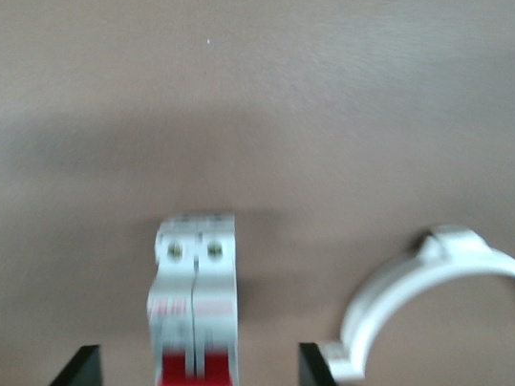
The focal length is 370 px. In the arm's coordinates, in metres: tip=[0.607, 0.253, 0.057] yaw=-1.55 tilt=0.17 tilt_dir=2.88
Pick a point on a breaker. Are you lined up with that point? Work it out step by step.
Breaker: pixel (194, 305)
Spot straight below the gripper: (199, 353)
Offset right in the picture ≈ 0.000 m
Offset up in the picture ≈ 0.029 m
Picture right, in the arm's axes = (cos(yaw), sin(yaw)) = (cos(-1.55), sin(-1.55)) = (0.021, -1.000)
Picture up, in the arm's axes = (-sin(yaw), cos(yaw)) = (1.000, 0.021)
Move = offset right · picture right + offset up · picture up = 0.000 · (0.021, -1.000) + 0.029 · (1.000, 0.021) = (0.029, 0.001) m
Target = tip + move = (0.607, 0.253) + (0.029, 0.001) = (0.636, 0.254) m
Length of the move = √(0.029² + 0.001²) = 0.029 m
Lined up (within 0.02 m)? 0.029 ≥ 0.02, so no
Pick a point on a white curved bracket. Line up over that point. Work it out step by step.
White curved bracket: pixel (413, 285)
Spot straight below the gripper: (199, 353)
Offset right in the picture ≈ 0.108 m
Offset up in the picture ≈ 0.015 m
Picture right, in the arm's axes = (cos(yaw), sin(yaw)) = (cos(-1.55), sin(-1.55)) = (0.021, -1.000)
Picture up, in the arm's axes = (-sin(yaw), cos(yaw)) = (1.000, 0.021)
Move = offset right · picture right + offset up · picture up = 0.108 · (0.021, -1.000) + 0.015 · (1.000, 0.021) = (0.017, -0.108) m
Target = tip + move = (0.607, 0.253) + (0.017, -0.108) = (0.624, 0.145) m
Length of the move = √(0.017² + (-0.108)²) = 0.109 m
Lined up before moving (within 0.02 m)? 0.109 ≥ 0.02, so no
